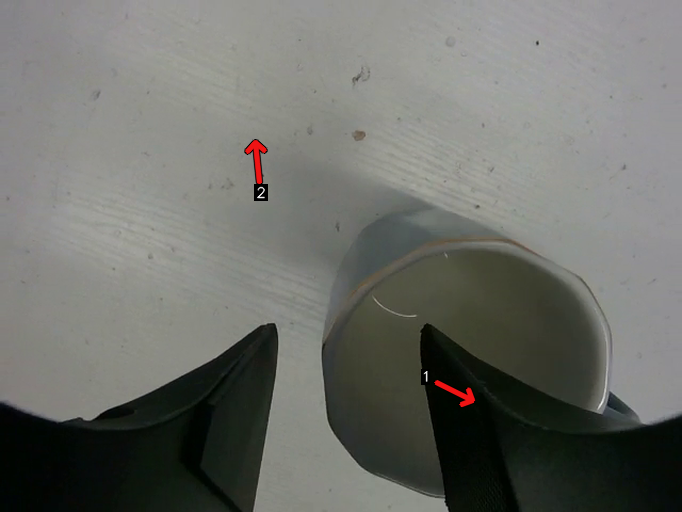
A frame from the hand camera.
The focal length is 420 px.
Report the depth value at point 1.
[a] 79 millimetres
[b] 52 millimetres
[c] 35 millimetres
[a]
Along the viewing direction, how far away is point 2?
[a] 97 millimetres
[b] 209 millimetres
[b]
